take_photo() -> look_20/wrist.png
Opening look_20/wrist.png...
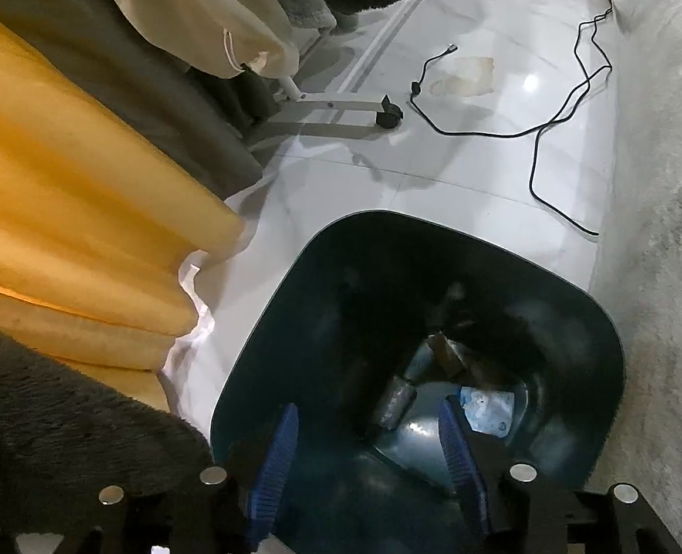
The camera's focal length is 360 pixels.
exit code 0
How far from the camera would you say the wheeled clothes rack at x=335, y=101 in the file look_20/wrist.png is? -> The wheeled clothes rack at x=335, y=101 in the file look_20/wrist.png sits about 24.9 in away.
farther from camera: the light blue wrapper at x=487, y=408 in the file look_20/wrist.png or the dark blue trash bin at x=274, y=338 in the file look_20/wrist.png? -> My answer is the light blue wrapper.
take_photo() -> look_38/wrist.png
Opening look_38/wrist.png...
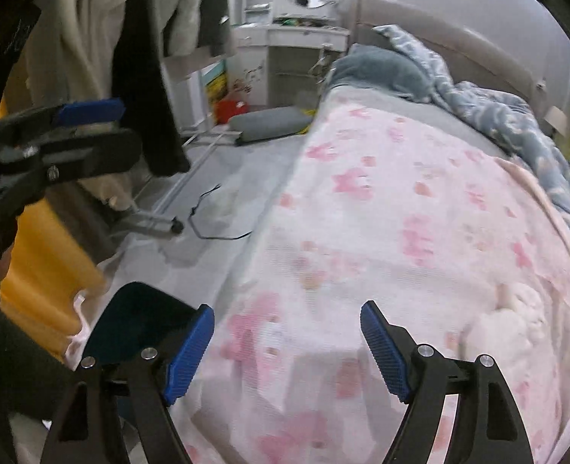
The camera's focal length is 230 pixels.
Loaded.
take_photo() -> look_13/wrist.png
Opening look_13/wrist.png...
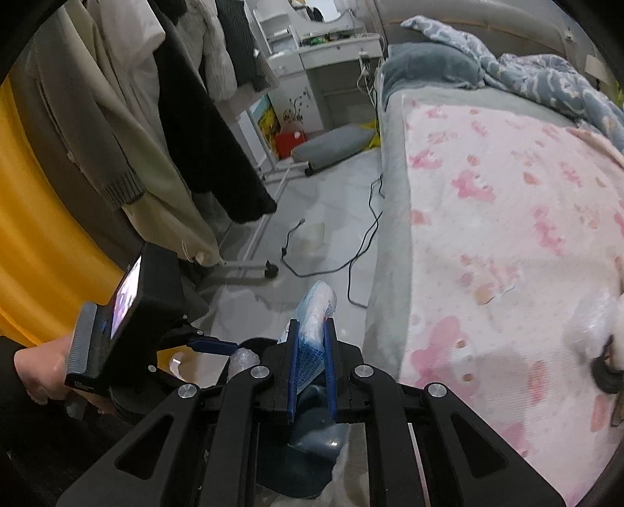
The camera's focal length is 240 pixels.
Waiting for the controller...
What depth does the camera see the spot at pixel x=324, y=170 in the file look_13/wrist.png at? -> Depth: 47.5 in.
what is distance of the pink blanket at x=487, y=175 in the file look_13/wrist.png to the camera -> It's 8.7 in away.
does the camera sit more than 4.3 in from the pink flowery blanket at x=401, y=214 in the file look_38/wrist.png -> yes
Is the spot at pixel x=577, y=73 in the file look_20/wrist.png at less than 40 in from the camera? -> yes
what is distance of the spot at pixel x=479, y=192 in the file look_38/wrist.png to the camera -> That's 11.1 in.
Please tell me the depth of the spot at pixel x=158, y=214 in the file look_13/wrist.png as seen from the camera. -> 17.2 in, roughly.
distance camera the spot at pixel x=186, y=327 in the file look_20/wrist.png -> Close to 24.2 in.
